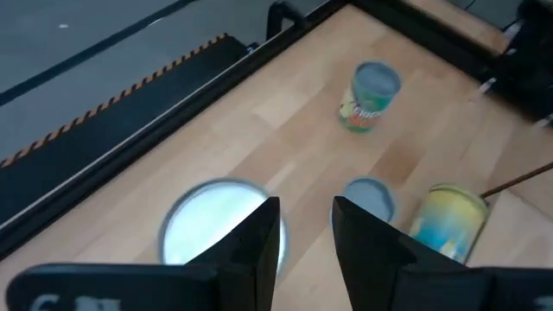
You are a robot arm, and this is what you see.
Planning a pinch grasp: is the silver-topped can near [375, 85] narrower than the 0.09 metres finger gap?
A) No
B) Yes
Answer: B
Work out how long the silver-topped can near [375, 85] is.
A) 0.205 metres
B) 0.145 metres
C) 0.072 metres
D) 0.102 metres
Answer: D
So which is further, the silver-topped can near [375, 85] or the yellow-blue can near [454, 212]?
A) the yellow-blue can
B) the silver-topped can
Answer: B
